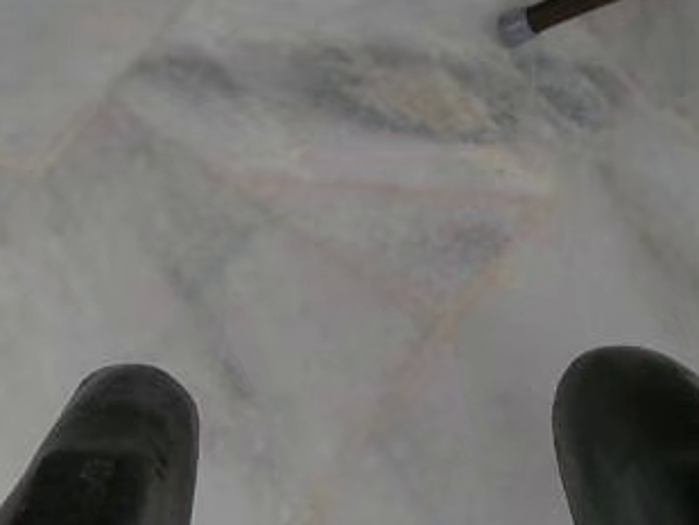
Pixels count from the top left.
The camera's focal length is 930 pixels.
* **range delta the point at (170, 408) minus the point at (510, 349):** -579 millimeters.
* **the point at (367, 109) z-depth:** 715 millimeters.
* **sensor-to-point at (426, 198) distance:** 699 millimeters.
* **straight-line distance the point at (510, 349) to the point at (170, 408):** 596 millimeters.
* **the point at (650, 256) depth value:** 695 millimeters.
